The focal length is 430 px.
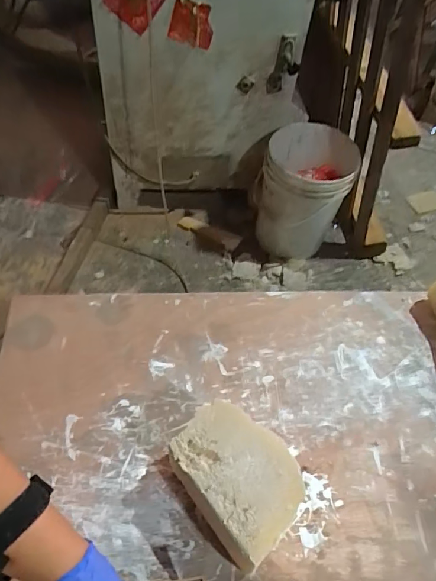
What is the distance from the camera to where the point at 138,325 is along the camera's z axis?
598mm

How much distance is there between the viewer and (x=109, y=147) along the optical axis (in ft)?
5.57

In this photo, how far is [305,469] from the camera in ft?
1.62

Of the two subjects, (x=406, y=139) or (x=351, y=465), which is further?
(x=406, y=139)

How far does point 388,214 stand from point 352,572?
1671 millimetres

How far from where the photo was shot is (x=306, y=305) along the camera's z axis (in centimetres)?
64.0

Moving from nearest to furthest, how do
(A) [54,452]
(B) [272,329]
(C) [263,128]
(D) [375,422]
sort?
(A) [54,452] < (D) [375,422] < (B) [272,329] < (C) [263,128]

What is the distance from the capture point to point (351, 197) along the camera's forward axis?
5.477 ft

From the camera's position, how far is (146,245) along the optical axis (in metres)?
1.69

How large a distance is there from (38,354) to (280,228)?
45.27 inches

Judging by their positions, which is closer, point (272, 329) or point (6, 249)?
point (272, 329)

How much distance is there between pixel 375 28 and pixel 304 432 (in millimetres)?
1271

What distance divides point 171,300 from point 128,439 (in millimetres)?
216

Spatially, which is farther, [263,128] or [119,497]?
[263,128]

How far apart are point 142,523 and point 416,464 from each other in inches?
13.21

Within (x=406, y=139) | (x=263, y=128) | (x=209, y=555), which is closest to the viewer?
(x=209, y=555)

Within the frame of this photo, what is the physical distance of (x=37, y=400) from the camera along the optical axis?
20.44 inches

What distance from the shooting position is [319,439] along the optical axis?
1.699ft

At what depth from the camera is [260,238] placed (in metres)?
1.66

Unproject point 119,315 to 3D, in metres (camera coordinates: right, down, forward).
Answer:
(-0.141, 0.040, 0.607)

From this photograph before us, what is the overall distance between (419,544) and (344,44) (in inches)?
57.70

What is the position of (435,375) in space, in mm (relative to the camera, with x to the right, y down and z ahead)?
(296, 123, 594)

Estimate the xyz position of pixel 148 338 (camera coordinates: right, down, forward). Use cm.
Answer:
(-9.6, 7.0, 58.4)
